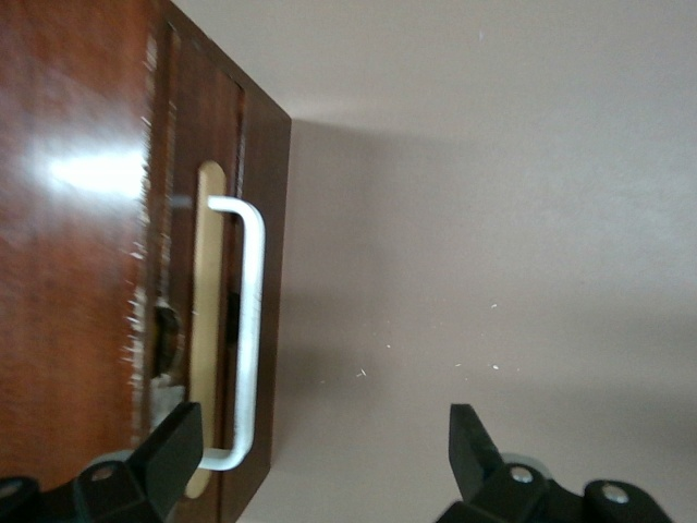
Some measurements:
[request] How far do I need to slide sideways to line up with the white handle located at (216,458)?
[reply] Left by 7.1 cm.
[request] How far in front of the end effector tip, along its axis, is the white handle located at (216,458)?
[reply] 8.2 cm.
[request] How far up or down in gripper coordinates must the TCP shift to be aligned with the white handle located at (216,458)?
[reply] Down by 6.0 cm.
